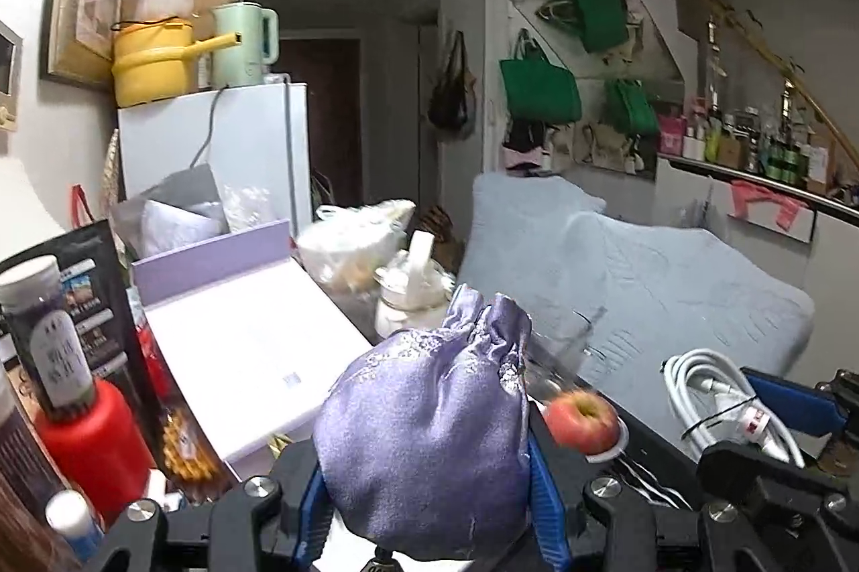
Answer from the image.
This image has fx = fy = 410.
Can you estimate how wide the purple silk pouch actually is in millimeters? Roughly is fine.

52

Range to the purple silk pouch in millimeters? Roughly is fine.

88

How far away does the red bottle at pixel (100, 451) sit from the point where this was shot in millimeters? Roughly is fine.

224

